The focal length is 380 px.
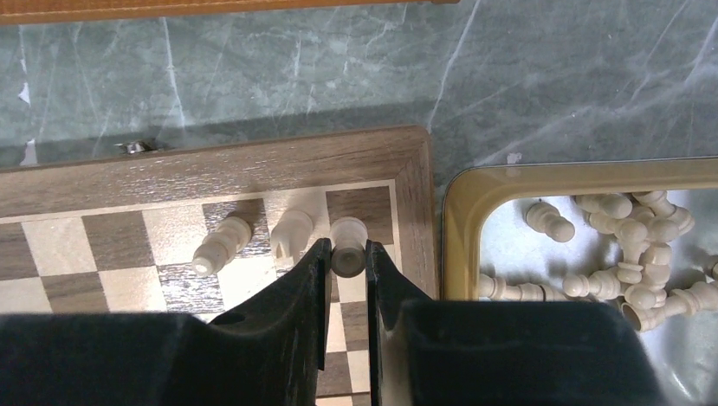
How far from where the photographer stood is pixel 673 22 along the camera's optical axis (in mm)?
184

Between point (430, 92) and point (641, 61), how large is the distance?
10.9 cm

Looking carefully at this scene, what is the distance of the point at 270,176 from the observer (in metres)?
0.181

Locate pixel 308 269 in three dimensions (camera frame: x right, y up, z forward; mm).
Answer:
(-14, -19, 109)

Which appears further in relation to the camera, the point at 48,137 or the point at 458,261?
the point at 48,137

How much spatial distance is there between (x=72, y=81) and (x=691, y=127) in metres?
0.328

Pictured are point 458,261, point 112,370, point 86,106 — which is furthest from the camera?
point 86,106

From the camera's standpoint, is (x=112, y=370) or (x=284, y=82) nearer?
(x=112, y=370)

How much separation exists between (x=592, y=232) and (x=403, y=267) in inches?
4.42

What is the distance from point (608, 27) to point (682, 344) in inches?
7.76

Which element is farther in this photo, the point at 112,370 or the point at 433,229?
the point at 433,229

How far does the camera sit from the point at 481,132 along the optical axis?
199mm

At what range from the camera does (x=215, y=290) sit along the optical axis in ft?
0.647

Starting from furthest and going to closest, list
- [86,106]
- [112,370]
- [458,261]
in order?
[86,106]
[458,261]
[112,370]

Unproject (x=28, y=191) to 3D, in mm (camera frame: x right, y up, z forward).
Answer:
(-162, 6, 185)

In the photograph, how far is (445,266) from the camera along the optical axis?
0.201 m

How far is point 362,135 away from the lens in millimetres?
176

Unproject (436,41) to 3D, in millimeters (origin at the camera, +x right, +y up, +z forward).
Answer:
(39, 81, 188)

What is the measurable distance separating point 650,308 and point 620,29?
0.494 ft

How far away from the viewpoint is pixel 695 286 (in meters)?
0.208

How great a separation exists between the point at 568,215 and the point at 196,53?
0.217m

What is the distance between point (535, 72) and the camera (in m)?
0.191

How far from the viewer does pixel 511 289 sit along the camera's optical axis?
0.677 feet
